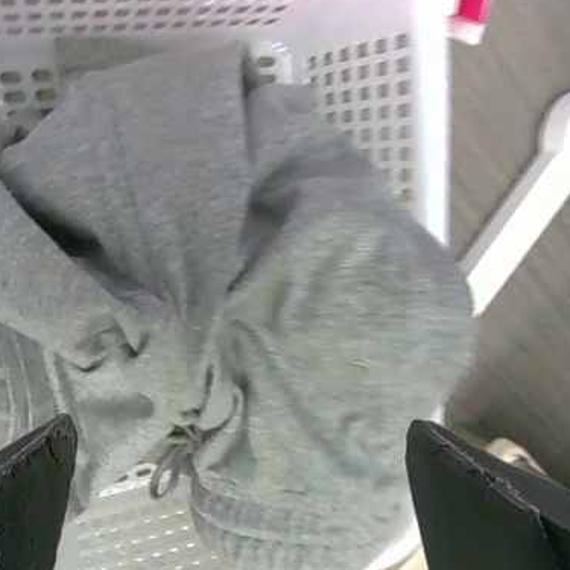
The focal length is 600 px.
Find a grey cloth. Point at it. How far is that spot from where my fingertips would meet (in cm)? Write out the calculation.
Where the fingertips would meet: at (248, 432), depth ≈ 14.9 cm
Grey cloth: at (190, 257), depth ≈ 20.3 cm
Ahead = object depth - fingertip depth = 20.3 - 14.9 = 5.4 cm
Right of the fingertips ≈ -2.1 cm
Down from the fingertips ≈ -5.3 cm
Straight-line distance = sqrt(ahead^2 + right^2 + down^2) = sqrt(5.4^2 + (-2.1)^2 + (-5.3)^2) = 7.9 cm
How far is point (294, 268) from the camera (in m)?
0.21
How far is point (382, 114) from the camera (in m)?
0.31
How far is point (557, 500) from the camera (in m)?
0.09
